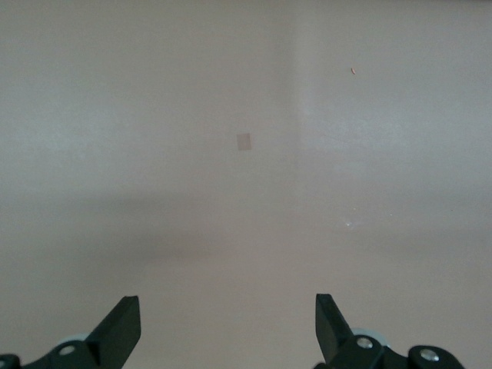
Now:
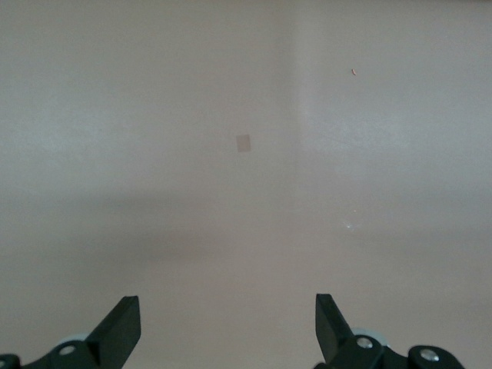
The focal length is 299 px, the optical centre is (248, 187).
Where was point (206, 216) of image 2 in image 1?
[207, 214]
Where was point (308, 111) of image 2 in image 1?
[308, 110]
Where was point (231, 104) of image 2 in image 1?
[231, 103]
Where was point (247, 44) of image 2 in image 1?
[248, 43]
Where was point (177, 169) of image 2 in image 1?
[179, 167]
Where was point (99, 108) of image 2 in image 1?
[101, 107]
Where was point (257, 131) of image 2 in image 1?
[257, 130]
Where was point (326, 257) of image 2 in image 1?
[326, 255]
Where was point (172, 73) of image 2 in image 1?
[173, 72]
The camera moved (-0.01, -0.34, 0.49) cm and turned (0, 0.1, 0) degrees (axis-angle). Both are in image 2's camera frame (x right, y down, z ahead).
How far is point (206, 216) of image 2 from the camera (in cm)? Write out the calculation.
In image 1: (207, 214)
Lens distortion: small
With the camera's turn undone = (207, 214) rotated by (0, -0.1, 0) degrees = (206, 214)
Disparity in y = 214 - 216 = -2 px, too small to triangulate
Depth ≈ 54.6 cm
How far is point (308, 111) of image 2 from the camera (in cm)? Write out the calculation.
In image 1: (308, 110)
Lens distortion: small
With the camera's turn undone = (308, 110) rotated by (0, -0.1, 0) degrees = (307, 110)
Disparity in x = 307 - 308 = -1 px, too small to triangulate
Depth ≈ 53.0 cm
